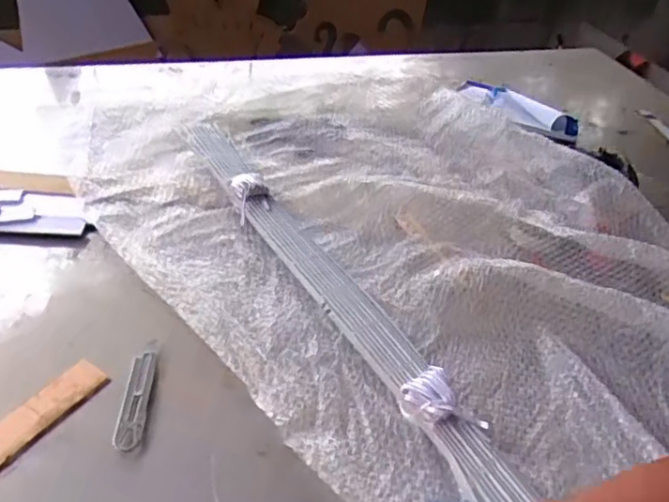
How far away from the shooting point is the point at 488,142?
115.0 centimetres

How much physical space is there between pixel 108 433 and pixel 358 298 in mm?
347

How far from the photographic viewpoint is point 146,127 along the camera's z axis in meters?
1.18

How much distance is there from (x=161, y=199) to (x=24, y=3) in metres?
1.18

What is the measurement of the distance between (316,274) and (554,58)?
3.874 ft

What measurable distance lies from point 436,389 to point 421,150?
61.4 cm

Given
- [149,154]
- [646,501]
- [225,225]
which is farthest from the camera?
[149,154]

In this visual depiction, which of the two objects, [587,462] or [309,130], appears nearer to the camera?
[587,462]

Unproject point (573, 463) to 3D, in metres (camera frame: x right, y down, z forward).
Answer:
(0.277, 0.245, 0.695)

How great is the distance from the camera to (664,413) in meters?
0.75

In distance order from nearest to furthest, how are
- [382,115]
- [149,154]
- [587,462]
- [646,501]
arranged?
[646,501], [587,462], [149,154], [382,115]

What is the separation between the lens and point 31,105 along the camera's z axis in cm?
130.1

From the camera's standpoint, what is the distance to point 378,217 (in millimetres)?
1011

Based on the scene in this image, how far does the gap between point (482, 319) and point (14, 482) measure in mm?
589

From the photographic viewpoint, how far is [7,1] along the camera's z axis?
1.77 m

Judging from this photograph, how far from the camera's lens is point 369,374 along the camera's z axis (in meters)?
0.77

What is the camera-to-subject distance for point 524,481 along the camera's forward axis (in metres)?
0.66

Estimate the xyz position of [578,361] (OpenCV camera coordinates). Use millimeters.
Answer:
(324, 146, 791)

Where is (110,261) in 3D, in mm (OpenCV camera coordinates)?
(-319, 14, 895)

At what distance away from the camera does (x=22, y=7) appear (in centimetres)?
179.9

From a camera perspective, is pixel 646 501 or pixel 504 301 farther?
pixel 504 301

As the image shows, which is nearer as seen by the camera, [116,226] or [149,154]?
[116,226]

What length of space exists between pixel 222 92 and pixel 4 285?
62.5 centimetres
